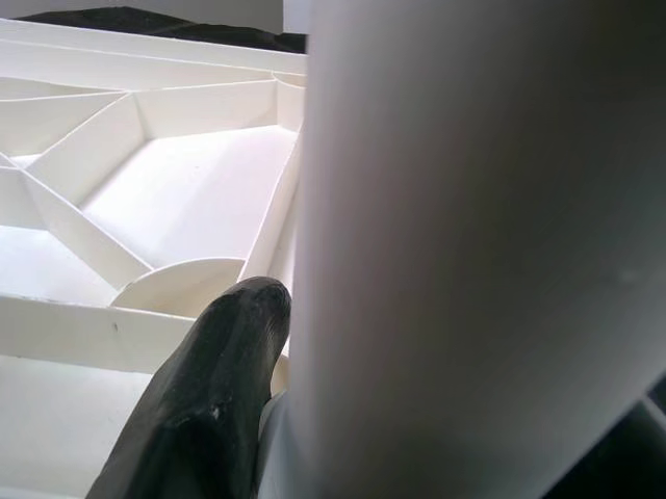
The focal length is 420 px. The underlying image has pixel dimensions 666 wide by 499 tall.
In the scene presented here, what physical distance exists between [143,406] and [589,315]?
7.1 cm

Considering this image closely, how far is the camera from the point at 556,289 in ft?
0.212

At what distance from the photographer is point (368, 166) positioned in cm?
6.9

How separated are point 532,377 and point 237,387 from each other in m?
0.048

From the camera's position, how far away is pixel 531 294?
6.5 centimetres

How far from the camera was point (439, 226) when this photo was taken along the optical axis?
6.3 cm

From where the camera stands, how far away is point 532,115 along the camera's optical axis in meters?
0.056

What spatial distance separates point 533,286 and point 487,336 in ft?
0.035

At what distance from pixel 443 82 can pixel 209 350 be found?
5.4 centimetres

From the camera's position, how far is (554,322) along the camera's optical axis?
0.067 meters

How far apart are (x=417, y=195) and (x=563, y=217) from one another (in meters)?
0.021

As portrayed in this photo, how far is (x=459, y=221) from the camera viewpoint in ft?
0.203

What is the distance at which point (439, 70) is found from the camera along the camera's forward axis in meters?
0.062

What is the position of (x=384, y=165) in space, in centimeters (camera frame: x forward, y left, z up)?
(6.7, -0.8, 1.3)

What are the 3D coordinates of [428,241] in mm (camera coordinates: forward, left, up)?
(64, -15, 0)

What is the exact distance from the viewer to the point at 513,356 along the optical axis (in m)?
0.069

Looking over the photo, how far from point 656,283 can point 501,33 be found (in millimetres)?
45

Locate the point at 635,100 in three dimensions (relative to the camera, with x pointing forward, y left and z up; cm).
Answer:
(5.4, -3.9, 1.9)
